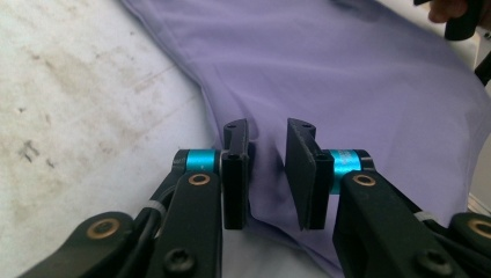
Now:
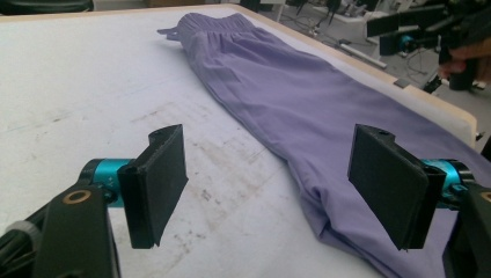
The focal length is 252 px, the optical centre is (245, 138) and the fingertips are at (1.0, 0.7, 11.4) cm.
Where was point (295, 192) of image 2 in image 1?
[208, 140]
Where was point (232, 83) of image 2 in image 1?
out of view
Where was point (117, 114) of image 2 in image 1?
out of view
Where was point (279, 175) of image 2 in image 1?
[186, 111]
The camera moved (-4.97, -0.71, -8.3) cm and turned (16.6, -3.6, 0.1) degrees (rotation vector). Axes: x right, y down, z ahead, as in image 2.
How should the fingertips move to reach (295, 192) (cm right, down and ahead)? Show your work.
Same point in image 1: (208, 140)
Lens distortion: small
Without the rotation = (208, 140) rotated by (-16.6, 3.6, -0.1) degrees = (223, 215)
Disparity in x = 223 - 295 = -72 px
Pixels from centre = 223 - 245 = -22 px
Depth = (focal length * move right - pixels from centre * move ahead) / disparity = (252 * (-4.97) - (-22) * (-8.3)) / (-72) = (-1252.44 - 182.6) / (-72) = -1435.04 / (-72) = 19.9 cm
Right of the camera = (x - centre x) * depth / focal length = (295 - 245) * 19.9 / 252 = 3.9 cm
Down from the camera = (y - centre y) * depth / focal length = (192 - 138) * 19.9 / 252 = 4.3 cm
Offset = (right, down, depth) - fingertips = (3.9, 4.3, 19.9) - (1.0, 0.7, 11.4) = (2.9, 3.6, 8.5) cm
Between the fingers? no
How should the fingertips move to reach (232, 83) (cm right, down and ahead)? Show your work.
Same point in image 1: out of view, so can't triangulate
Depth: about 27.5 cm
Right of the camera = (x - centre x) * depth / focal length = (232 - 245) * 27.5 / 252 = -1.4 cm
Down from the camera = (y - centre y) * depth / focal length = (83 - 138) * 27.5 / 252 = -6.0 cm
Offset = (right, down, depth) - fingertips = (-1.4, -6.0, 27.5) - (1.0, 0.7, 11.4) = (-2.4, -6.7, 16.1) cm
Between the fingers? no
